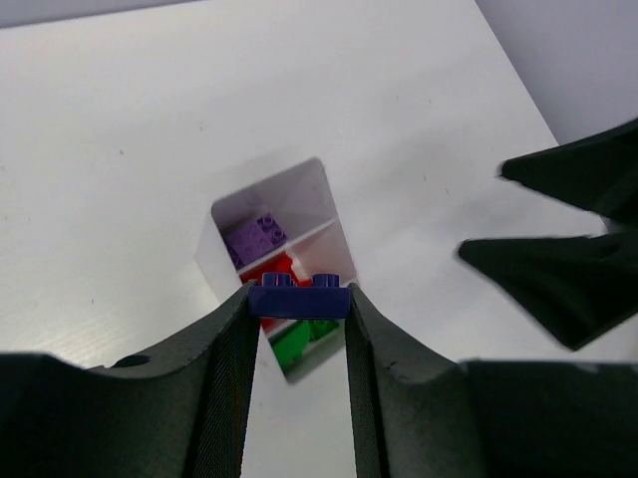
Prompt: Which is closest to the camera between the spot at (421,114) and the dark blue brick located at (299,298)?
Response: dark blue brick located at (299,298)

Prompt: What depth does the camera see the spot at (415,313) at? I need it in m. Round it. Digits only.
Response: 0.45

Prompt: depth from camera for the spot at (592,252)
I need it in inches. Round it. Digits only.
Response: 7

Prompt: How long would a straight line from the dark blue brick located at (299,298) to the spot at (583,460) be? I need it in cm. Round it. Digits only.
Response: 9

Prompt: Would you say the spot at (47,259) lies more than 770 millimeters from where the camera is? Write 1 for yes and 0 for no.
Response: 0

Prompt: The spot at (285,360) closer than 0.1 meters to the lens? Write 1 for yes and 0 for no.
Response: 0

